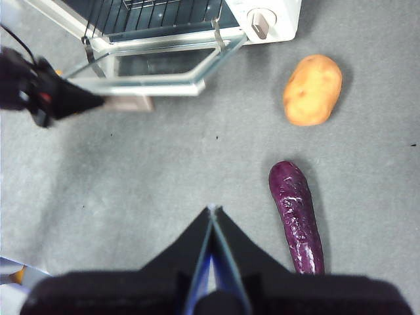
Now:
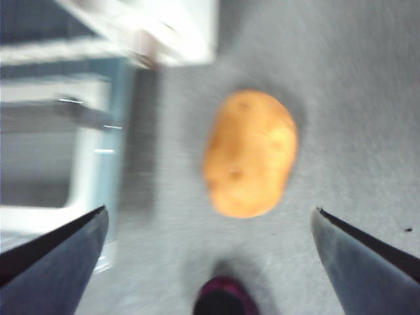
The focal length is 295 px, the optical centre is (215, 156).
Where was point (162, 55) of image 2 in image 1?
[266, 33]
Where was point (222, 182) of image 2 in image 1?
[293, 98]
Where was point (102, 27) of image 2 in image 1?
[239, 14]
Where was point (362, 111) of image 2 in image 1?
[391, 72]
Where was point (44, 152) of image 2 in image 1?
[185, 97]
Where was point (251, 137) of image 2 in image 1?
[312, 74]
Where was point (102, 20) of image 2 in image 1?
[241, 9]
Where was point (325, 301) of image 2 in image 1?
[352, 186]
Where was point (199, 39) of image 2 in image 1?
[289, 23]
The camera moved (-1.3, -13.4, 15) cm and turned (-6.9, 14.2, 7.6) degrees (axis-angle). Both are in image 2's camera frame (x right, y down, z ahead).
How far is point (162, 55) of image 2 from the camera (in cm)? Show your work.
In image 1: (266, 33)
Lens distortion: small
Without the rotation = (266, 33) rotated by (6.9, -14.2, -7.6) degrees = (173, -12)
Parallax in y = -12 − 55 = -67 px
Pixels from centre = -12 − 156 = -168 px
Depth = (focal length × move down − pixels from centre × move ahead) / parallax = (295 × (-13.4) − (-168) × 15) / (-67) = (-3953 − (-2520)) / (-67) = -1433 / (-67) = 21.4 cm
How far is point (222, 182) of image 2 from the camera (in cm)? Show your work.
In image 1: (293, 98)
Lens distortion: small
Without the rotation = (293, 98) rotated by (6.9, -14.2, -7.6) degrees = (209, 57)
Parallax in y = 57 − 182 = -125 px
Pixels from centre = 57 − 156 = -99 px
Depth = (focal length × move down − pixels from centre × move ahead) / parallax = (295 × (-13.4) − (-99) × 15) / (-125) = (-3953 − (-1485)) / (-125) = -2468 / (-125) = 19.7 cm
